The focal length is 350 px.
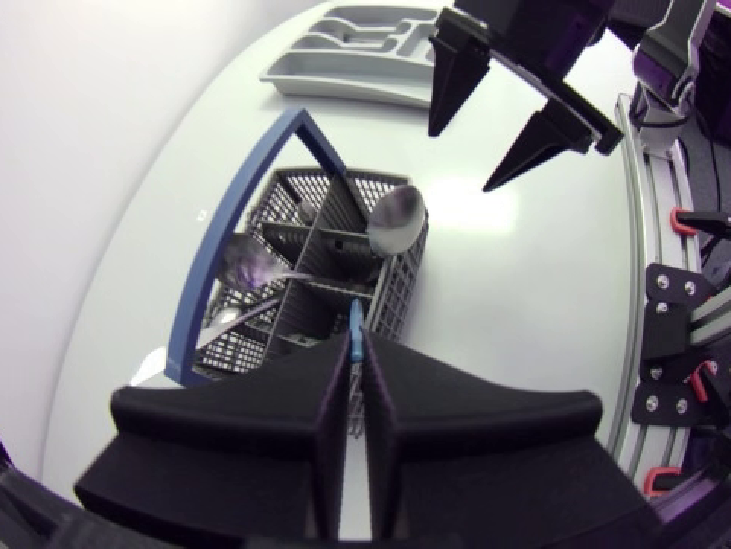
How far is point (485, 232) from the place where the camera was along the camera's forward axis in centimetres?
37.7

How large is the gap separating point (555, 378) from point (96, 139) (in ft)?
2.798

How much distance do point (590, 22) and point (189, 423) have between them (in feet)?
0.810

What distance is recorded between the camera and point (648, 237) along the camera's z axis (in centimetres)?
27.8

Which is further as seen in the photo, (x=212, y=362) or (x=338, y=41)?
(x=338, y=41)

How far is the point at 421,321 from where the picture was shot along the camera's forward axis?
1.183 ft

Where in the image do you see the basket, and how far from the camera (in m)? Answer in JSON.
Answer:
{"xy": [317, 243], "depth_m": 0.306}

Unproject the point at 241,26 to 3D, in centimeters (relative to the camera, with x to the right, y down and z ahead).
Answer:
(-35.7, -70.8, 76.1)

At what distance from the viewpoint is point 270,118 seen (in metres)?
0.569

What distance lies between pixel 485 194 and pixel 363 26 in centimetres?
52.3

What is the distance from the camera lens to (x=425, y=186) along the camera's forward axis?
0.422 metres

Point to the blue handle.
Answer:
(357, 330)

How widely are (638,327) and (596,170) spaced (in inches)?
8.40

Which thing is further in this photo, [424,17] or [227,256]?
[424,17]

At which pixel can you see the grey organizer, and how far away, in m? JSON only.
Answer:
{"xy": [357, 37], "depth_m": 0.594}

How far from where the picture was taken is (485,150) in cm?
41.8

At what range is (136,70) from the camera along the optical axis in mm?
535

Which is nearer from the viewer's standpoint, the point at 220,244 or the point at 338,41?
the point at 220,244

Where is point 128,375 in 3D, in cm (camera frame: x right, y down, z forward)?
(-37.5, 17.0, 44.1)

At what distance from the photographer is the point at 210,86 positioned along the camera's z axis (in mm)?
705
